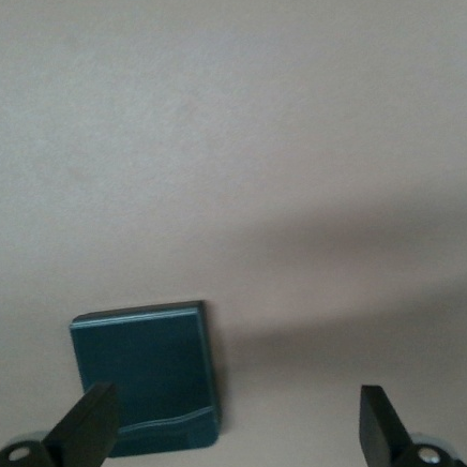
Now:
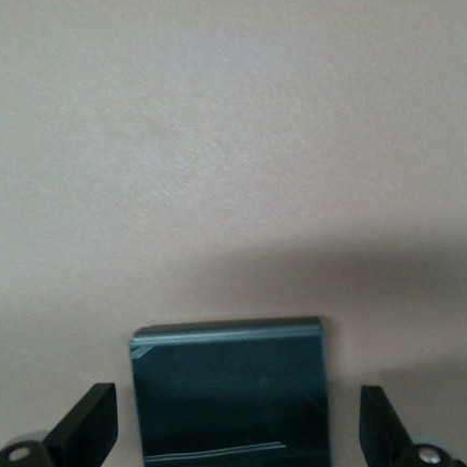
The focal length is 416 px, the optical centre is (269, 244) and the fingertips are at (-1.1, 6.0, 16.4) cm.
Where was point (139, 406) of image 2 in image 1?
[83, 379]
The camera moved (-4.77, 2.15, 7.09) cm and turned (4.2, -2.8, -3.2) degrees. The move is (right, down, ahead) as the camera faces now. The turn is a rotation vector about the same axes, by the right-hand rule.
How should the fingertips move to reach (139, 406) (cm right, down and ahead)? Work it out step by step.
Match in image 1: (83, 379)
Lens distortion: small
Corrected for the turn = (83, 379) rotated by (-4.2, 2.8, 3.2) degrees = (94, 400)
Parallax in x = 94 - 139 = -45 px
Pixels from centre = 94 - 269 = -175 px
Depth = (focal length * move right - pixels from centre * move ahead) / parallax = (416 * (-4.77) - (-175) * 7.09) / (-45) = (-1984.32 - (-1240.75)) / (-45) = -743.57 / (-45) = 16.5 cm
Right of the camera = (x - centre x) * depth / focal length = (139 - 269) * 16.5 / 416 = -5.2 cm
Down from the camera = (y - centre y) * depth / focal length = (406 - 244) * 16.5 / 416 = 6.4 cm
Offset = (right, down, depth) - fingertips = (-5.2, 6.4, 16.5) - (-1.1, 6.0, 16.4) = (-4.1, 0.4, 0.1) cm
Between the fingers? maybe
